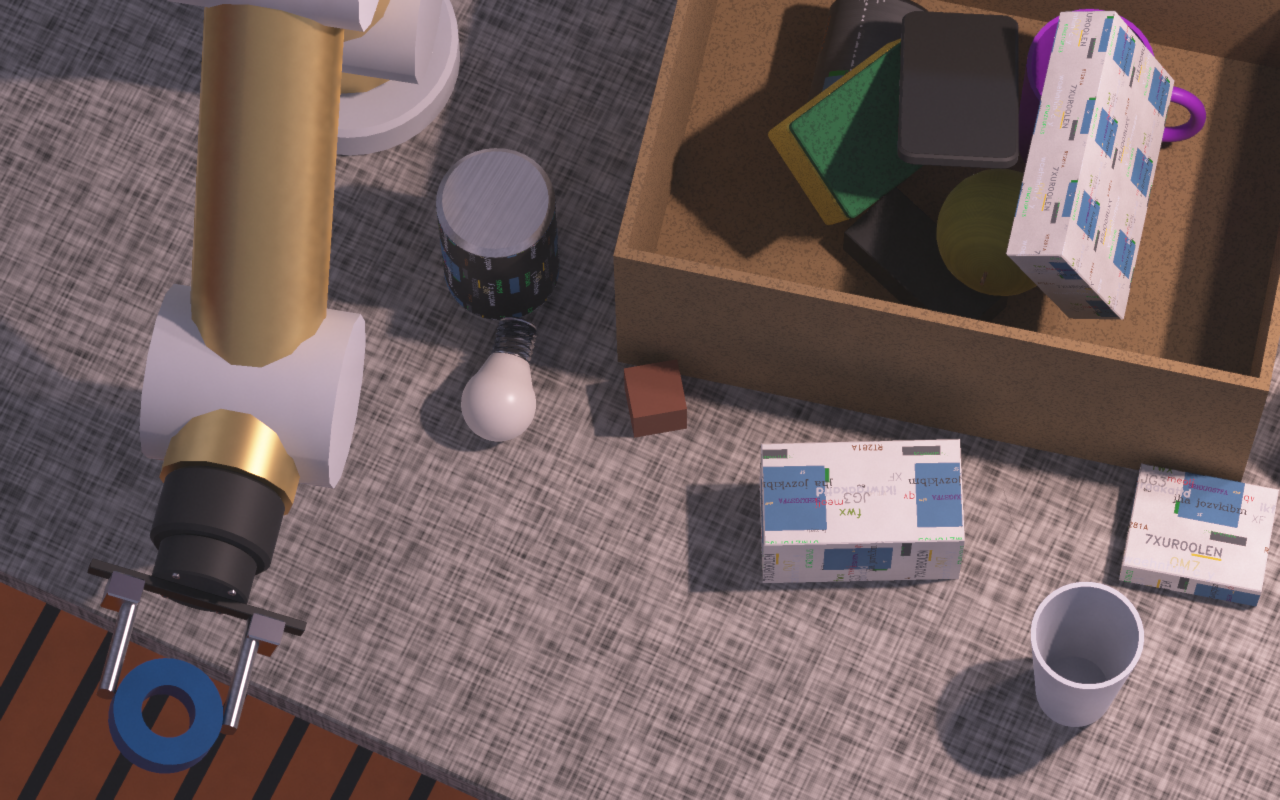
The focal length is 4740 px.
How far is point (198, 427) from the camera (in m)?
2.813
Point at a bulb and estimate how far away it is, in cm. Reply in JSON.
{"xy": [503, 384], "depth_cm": 296.0}
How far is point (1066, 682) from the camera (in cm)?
282.2
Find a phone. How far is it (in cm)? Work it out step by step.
Pixel: (959, 90)
Edge pixels: (899, 87), (1018, 91)
Apparent size = √((1018 − 899)² + (91 − 87)²) = 119 px
Real size ≈ 7.3 cm
Depth = focal length × real size ÷ apparent size = 4740 × 7.3 ÷ 119 = 290.8 cm
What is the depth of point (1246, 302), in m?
3.022
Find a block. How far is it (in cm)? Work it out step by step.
Pixel: (655, 398)
Edge pixels: (649, 364), (661, 432)
Apparent size = √((661 − 649)² + (432 − 364)²) = 69 px
Real size ≈ 4.5 cm
Depth = focal length × real size ÷ apparent size = 4740 × 4.5 ÷ 69 = 309.1 cm
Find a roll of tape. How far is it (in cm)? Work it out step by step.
Pixel: (178, 686)
Edge pixels: (133, 763), (197, 668)
Apparent size = √((197 − 133)² + (763 − 668)²) = 115 px
Real size ≈ 6.8 cm
Depth = focal length × real size ÷ apparent size = 4740 × 6.8 ÷ 115 = 280.3 cm
